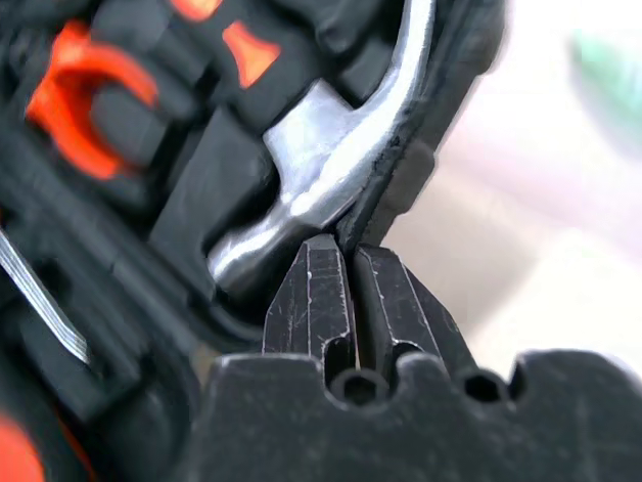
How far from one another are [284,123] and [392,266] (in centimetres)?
4.2

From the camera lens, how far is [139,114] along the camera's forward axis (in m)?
0.11

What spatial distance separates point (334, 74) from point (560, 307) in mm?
166

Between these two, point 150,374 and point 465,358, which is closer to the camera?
point 465,358

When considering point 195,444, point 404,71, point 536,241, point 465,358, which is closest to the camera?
point 195,444

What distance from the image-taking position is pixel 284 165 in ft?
0.30

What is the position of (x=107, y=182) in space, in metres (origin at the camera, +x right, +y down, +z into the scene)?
(-0.057, -0.016, 0.107)

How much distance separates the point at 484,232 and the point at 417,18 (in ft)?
0.54

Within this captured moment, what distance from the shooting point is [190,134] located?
0.351ft

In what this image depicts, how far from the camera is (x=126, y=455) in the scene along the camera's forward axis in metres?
0.09

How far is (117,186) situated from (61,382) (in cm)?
5.0

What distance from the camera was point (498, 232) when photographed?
0.22 metres

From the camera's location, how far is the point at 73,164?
0.367 feet

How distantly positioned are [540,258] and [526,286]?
0.02 metres

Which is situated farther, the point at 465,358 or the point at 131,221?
the point at 131,221

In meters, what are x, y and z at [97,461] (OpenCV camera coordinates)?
(-0.051, 0.051, 0.091)

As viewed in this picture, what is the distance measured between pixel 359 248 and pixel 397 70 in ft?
0.12

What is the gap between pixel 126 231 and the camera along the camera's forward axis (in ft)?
0.35

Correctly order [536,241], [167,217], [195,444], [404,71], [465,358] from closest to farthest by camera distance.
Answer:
[195,444], [465,358], [404,71], [167,217], [536,241]

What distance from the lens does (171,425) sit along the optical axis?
0.290ft

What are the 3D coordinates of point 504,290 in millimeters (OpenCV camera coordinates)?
(90, 24, 198)

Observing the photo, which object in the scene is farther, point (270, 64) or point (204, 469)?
point (270, 64)

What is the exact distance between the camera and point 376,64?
86mm
